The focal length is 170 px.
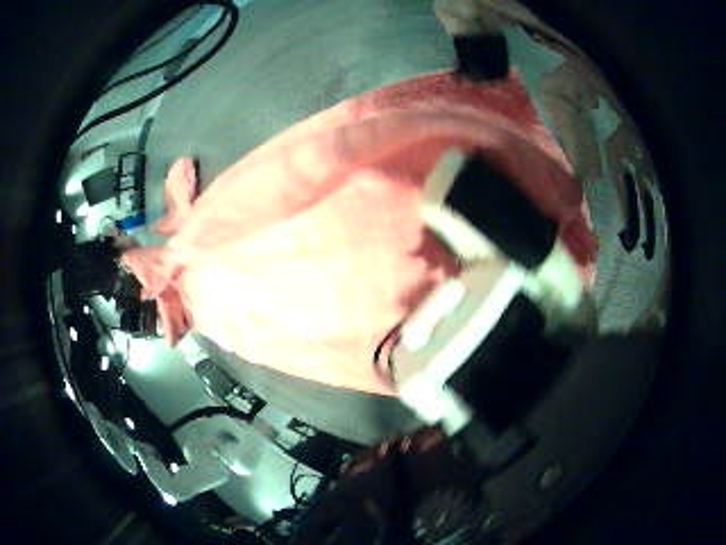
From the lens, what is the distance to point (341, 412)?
200 mm

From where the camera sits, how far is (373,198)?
0.090m

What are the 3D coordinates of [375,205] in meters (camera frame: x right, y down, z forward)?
(0.010, -0.035, 0.091)

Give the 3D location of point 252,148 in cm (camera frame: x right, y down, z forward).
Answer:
(-8.9, -10.3, 11.3)

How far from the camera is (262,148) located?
0.105 m

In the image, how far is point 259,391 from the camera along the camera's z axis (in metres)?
0.324

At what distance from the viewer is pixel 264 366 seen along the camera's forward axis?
23.9cm

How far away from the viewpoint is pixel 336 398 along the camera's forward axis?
187 mm

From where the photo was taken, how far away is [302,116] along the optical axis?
91 mm

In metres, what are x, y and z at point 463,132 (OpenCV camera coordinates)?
(0.055, -0.069, 0.063)

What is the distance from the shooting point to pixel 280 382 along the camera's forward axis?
238 mm

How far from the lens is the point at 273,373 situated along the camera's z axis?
23.4cm

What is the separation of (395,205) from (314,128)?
0.241 ft
